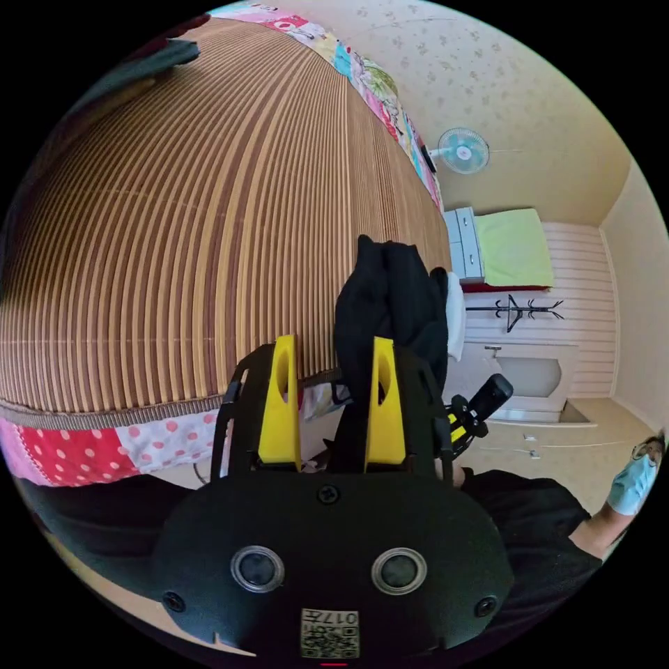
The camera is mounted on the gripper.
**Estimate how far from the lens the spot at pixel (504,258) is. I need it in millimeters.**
1630 millimeters

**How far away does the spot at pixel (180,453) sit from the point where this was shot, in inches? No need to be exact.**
5 inches

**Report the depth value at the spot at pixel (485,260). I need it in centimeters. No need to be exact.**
178 centimeters

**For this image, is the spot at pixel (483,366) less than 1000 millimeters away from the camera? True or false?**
False

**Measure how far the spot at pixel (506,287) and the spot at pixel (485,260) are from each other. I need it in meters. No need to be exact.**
0.41 meters

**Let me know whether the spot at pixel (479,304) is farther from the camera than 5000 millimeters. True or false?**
False

